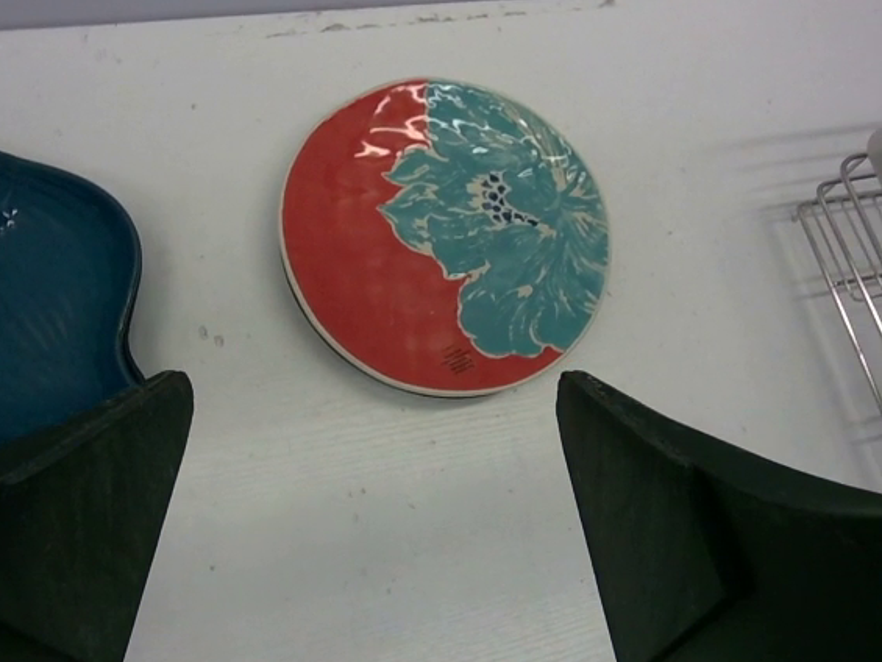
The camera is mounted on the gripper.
The object referred to as the teal flower is roughly 18.0 centimeters long.
The white table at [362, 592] has a depth from the camera of 35.0 centimeters.
Taking depth into account, the white table and the teal flower at [447, 236] are 22.1 centimeters apart.
